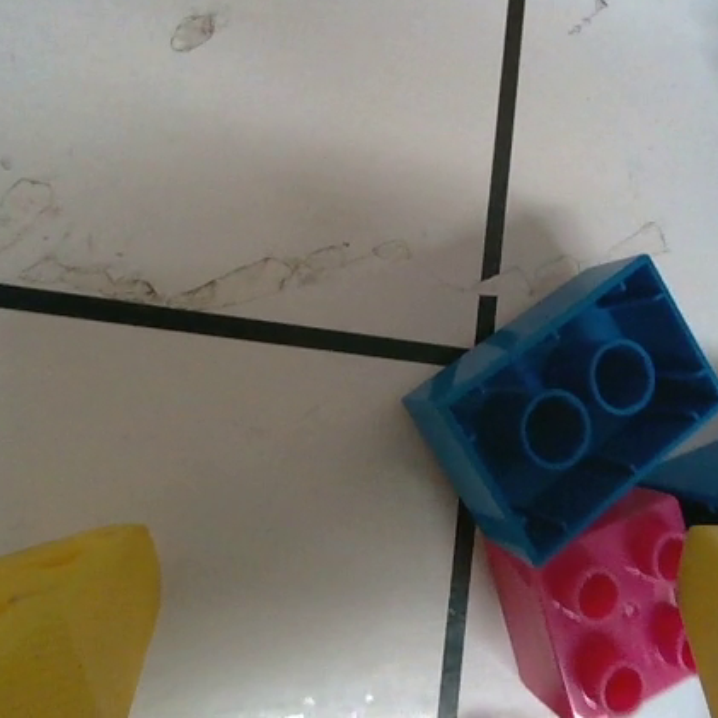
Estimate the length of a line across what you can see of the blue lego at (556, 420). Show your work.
Physical span ≈ 5.0 cm
Opposite edges: (458, 490), (687, 330)
Span in pixels = sqrt((687 - 458)^2 + (490 - 330)^2) = 279 px
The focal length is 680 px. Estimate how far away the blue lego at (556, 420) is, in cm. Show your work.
Distance = focal length * physical span / span in pixels = 680 * 5.0 / 279 = 12.2 cm
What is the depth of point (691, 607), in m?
0.090
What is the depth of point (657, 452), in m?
0.116
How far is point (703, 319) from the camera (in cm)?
15.1
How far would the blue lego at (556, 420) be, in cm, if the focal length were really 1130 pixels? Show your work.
Distance = focal length * physical span / span in pixels = 1130 * 5.0 / 279 = 20.3 cm
